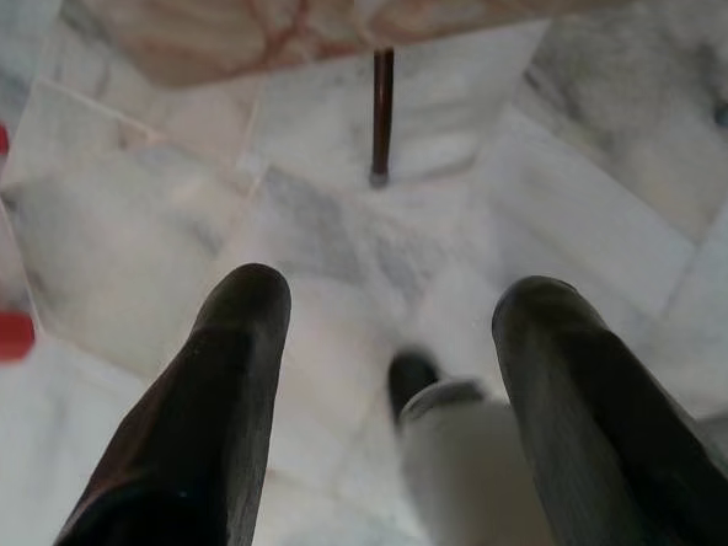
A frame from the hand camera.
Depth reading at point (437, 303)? Close to 65.9 centimetres.
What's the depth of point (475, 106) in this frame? The depth is 67.7 centimetres.
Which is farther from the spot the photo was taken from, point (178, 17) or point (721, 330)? Point (721, 330) is the more distant one.
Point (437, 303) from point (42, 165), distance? Best guess: 57.1 centimetres.
